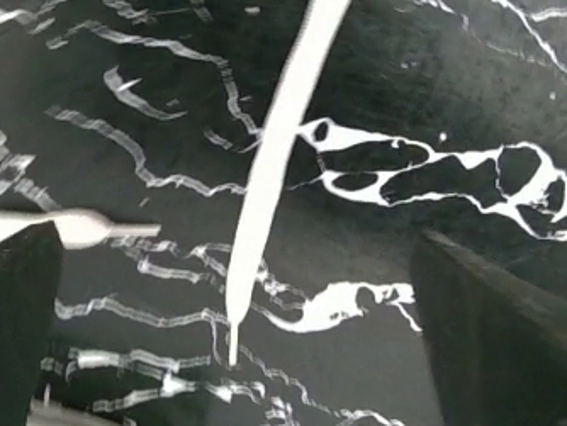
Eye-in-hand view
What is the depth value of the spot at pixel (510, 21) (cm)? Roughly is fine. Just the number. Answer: 19
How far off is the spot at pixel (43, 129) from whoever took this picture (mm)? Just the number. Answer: 220
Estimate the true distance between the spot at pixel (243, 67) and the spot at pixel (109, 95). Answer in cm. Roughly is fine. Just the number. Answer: 5
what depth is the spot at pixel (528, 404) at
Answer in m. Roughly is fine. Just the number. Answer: 0.09
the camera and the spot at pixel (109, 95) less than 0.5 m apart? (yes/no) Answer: yes
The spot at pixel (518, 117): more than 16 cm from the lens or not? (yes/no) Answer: yes
